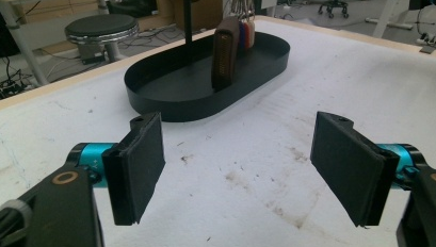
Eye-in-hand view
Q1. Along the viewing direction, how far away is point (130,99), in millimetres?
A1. 293 millimetres

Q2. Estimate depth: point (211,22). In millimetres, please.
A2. 2601 millimetres

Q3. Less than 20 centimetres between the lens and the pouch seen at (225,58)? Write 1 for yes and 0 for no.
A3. 0

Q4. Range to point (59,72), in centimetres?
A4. 175.2 centimetres

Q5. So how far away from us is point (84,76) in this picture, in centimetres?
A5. 40.9 centimetres

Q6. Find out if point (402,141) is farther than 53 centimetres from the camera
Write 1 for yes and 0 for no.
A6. 0

